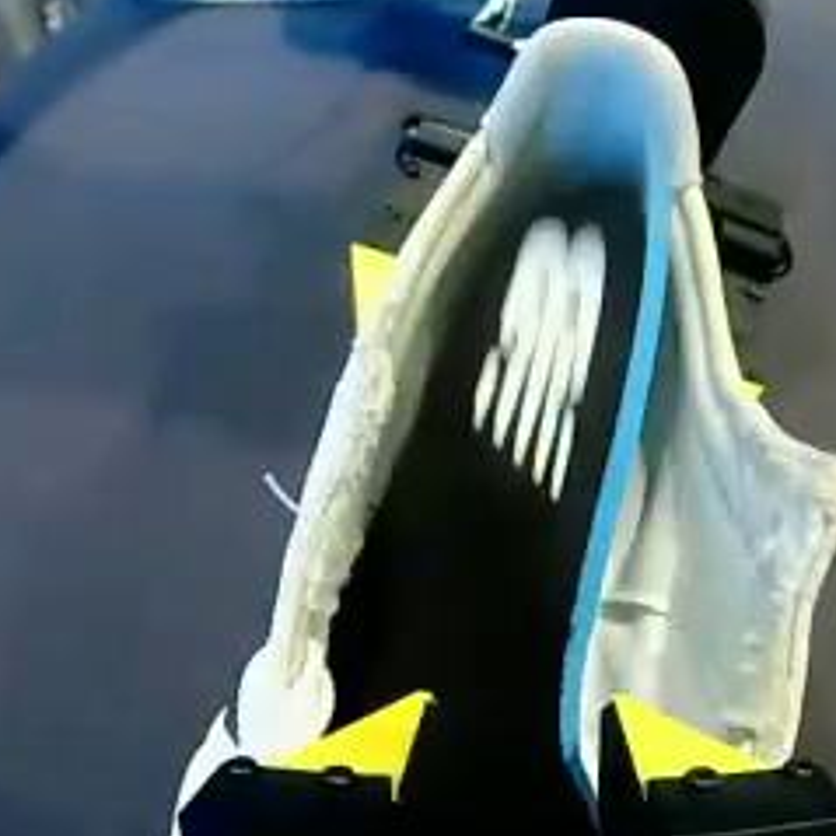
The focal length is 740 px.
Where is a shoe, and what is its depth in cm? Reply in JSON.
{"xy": [557, 515], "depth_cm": 16.1}
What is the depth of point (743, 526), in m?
0.142
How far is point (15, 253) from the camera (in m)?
0.250
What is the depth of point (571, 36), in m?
0.145
